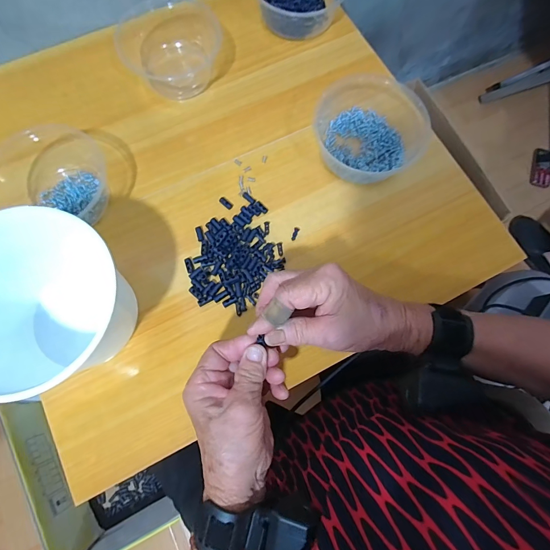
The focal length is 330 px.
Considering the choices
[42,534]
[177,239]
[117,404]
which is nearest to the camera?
[117,404]

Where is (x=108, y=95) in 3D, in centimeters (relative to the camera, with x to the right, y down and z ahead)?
(-24.3, -26.1, 48.3)

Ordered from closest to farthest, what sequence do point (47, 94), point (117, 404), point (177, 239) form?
point (117, 404) → point (177, 239) → point (47, 94)

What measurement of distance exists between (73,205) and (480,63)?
4.518 feet

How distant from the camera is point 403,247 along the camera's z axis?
1.402ft

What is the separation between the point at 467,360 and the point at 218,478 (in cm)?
24.5

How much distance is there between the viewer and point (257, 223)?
16.78 inches

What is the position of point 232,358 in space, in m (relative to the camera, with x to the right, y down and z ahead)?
(-0.039, 0.076, 0.301)

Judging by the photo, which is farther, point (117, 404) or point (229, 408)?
point (117, 404)

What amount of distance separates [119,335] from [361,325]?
0.278 metres

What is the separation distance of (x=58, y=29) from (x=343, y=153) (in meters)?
0.453

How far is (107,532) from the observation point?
2.405 feet

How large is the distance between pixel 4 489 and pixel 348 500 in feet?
3.160

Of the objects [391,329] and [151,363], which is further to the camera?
[151,363]

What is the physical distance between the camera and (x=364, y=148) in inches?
17.98

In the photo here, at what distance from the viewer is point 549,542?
0.568ft

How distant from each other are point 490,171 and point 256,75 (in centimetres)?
95.4

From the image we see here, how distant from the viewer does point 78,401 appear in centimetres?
36.4

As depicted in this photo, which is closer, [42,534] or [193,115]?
[193,115]

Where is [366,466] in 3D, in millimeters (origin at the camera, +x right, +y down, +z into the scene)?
(77, 161, 275)

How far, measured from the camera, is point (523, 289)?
0.626 metres

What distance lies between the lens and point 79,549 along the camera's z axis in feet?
2.178

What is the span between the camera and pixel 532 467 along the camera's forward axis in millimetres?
215
